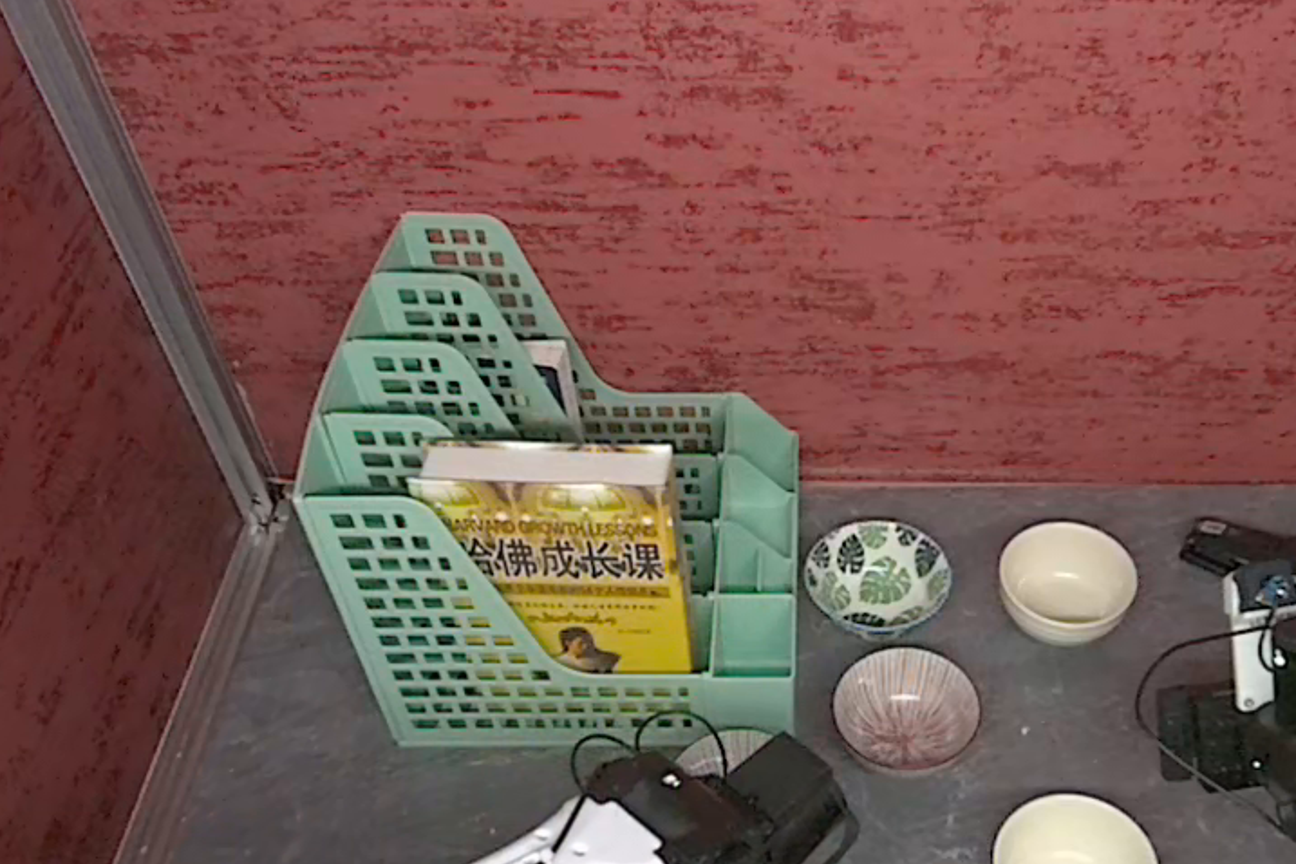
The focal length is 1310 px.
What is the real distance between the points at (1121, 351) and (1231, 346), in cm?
9.6
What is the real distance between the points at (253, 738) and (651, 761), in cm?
56.5
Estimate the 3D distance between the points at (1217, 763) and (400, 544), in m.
0.559
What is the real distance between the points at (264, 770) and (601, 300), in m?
0.472
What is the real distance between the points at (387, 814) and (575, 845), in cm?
51.8
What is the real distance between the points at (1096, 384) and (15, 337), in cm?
85.0
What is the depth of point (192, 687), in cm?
114.8
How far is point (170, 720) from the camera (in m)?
1.124
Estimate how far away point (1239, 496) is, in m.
1.238
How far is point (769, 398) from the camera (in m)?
1.195
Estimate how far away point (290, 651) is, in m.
1.113
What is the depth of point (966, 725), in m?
1.015
